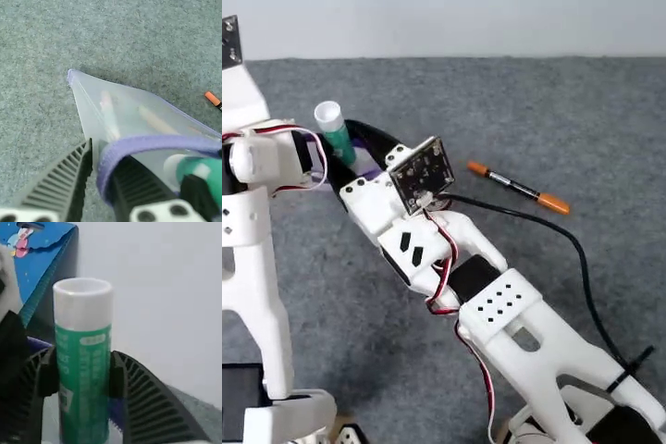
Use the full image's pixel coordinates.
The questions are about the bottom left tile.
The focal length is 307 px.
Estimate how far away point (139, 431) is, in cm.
8.2
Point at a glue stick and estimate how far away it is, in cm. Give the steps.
Pixel: (82, 400)
Edges: (58, 370), (109, 368)
Span in pixels = √((109 - 58)² + (370 - 368)²) = 51 px
Real span ≈ 1.8 cm
Distance = focal length × real span / span in pixels = 307 × 1.8 / 51 = 10.8 cm
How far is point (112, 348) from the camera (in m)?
0.545
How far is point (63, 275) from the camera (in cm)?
57.9
